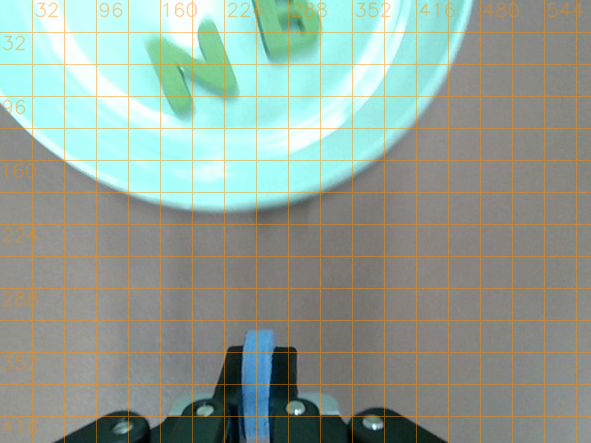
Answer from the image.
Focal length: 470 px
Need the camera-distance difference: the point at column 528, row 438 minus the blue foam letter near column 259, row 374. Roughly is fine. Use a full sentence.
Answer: With the blue foam letter near column 259, row 374 set to zero depth, the point at column 528, row 438 sits at 123 mm.
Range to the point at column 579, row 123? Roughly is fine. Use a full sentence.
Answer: Looking through the camera, the point at column 579, row 123 is about 224 mm away.
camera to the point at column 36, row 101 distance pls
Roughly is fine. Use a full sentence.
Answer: Along the camera's viewing axis, the point at column 36, row 101 is 171 mm out.
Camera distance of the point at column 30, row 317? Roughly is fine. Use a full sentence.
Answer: In camera coordinates, the point at column 30, row 317 has a depth of 209 mm.
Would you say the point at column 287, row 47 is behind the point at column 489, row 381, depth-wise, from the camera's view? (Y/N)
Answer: N
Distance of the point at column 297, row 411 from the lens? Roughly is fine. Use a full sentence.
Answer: Along the camera's viewing axis, the point at column 297, row 411 is 117 mm out.
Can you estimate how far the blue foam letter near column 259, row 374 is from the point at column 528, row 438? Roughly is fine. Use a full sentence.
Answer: As the crow flies, the point at column 528, row 438 to the blue foam letter near column 259, row 374 is 201 mm.
